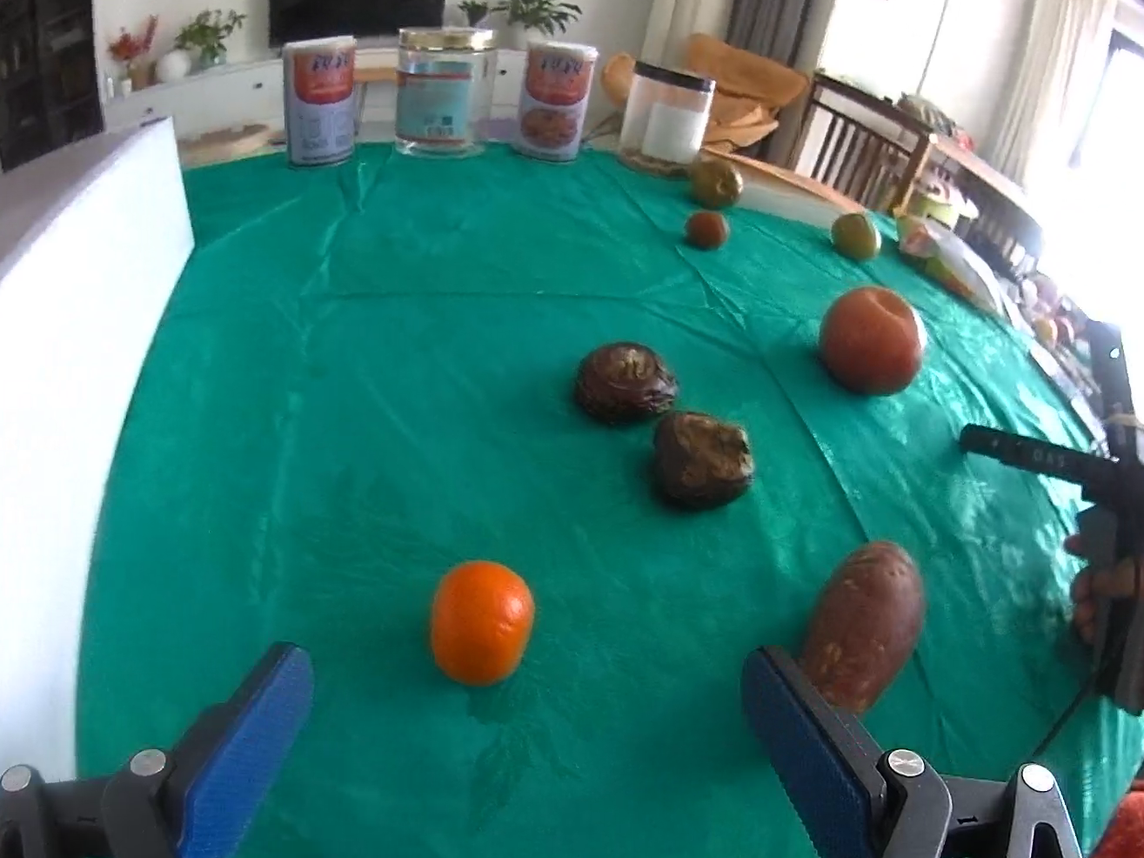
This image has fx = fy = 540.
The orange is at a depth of 13.4 centimeters.
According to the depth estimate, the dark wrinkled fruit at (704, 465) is 18.7 centimeters from the camera.
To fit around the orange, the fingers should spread 2.7 centimeters.
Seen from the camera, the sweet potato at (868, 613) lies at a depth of 14.0 centimeters.
